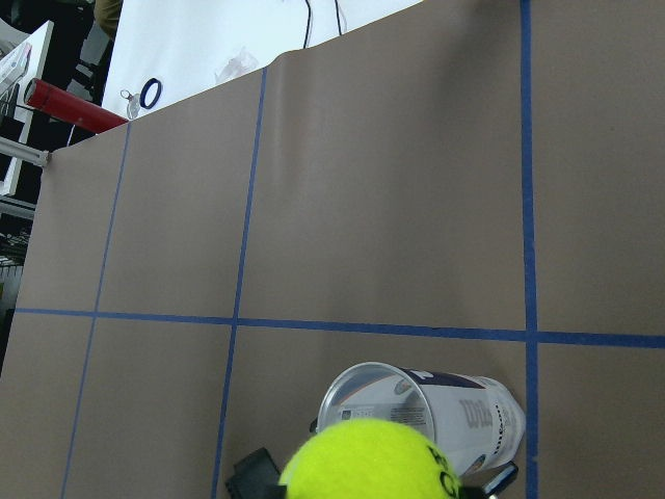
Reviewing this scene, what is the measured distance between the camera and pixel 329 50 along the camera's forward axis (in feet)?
2.212

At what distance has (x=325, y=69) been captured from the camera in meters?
0.671

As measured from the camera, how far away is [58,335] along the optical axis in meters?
0.995

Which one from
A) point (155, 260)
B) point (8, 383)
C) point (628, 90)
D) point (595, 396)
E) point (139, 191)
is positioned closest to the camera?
point (595, 396)

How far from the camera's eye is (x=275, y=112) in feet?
2.356

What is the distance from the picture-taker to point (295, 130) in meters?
0.684

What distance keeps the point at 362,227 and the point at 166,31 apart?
0.942m

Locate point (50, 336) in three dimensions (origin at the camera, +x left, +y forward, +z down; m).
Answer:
(0.600, 1.016, 0.188)

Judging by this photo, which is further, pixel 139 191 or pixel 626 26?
pixel 139 191

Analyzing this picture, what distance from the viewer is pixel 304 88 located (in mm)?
690

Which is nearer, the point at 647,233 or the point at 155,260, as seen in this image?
the point at 647,233

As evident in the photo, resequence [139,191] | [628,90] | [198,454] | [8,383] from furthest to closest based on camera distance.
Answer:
[8,383]
[139,191]
[198,454]
[628,90]

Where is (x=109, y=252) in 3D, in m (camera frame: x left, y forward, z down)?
(0.437, 0.939, 0.009)

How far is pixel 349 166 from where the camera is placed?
60.7cm

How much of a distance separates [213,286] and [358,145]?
1.009 ft

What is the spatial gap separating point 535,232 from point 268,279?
1.145 feet

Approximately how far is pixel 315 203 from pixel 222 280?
0.638 feet

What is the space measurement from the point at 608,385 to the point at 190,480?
54.5 cm

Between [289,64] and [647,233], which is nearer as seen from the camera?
[647,233]

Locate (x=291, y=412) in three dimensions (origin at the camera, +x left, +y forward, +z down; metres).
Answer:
(0.050, 0.581, 0.199)

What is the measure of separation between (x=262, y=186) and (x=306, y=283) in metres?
0.177

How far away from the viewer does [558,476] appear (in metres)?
0.396

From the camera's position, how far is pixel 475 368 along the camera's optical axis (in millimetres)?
458
